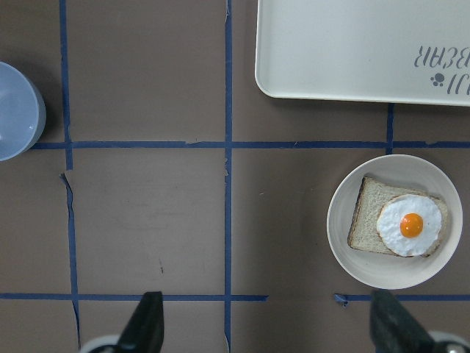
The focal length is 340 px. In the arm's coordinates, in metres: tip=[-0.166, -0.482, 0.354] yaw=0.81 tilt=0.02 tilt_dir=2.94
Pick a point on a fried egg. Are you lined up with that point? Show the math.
Fried egg: at (410, 218)
Spot straight below the gripper: (247, 193)
Error right in the picture ≈ 0.234 m
Error up in the picture ≈ -0.035 m
Picture right, in the arm's axes = (cos(yaw), sin(yaw)) = (cos(0.81), sin(0.81)) = (0.689, 0.724)
Picture up, in the arm's axes = (-sin(yaw), cos(yaw)) = (-0.724, 0.689)
Move = error right * picture right + error up * picture up = 0.234 * (0.689, 0.724) + (-0.035) * (-0.724, 0.689) = (0.187, 0.145) m
New position = tip + move = (-0.166, -0.482) + (0.187, 0.145) = (0.021, -0.337) m
Distance to move = sqrt(0.187^2 + 0.145^2) = 0.237 m
Lined up (within 0.02 m)? 0.237 >= 0.02, so no
